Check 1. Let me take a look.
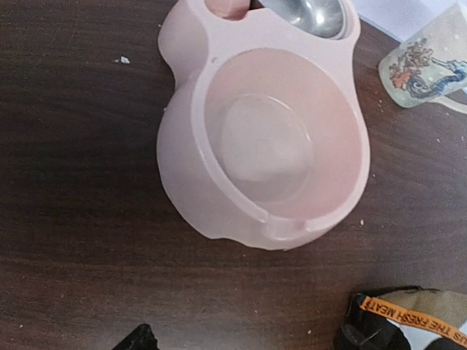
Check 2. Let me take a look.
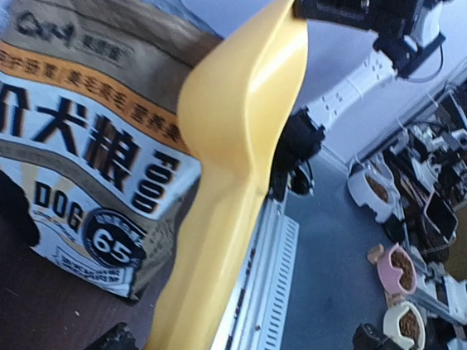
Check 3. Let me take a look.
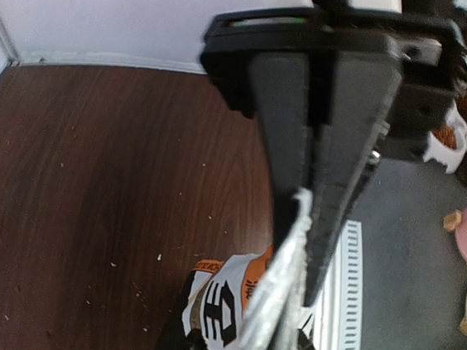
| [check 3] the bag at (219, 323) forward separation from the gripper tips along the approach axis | 48 millimeters |
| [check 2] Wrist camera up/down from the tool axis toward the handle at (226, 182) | up |
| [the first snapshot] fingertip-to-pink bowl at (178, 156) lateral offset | left 40 millimeters |
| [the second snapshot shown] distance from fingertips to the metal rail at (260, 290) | 348 millimeters |
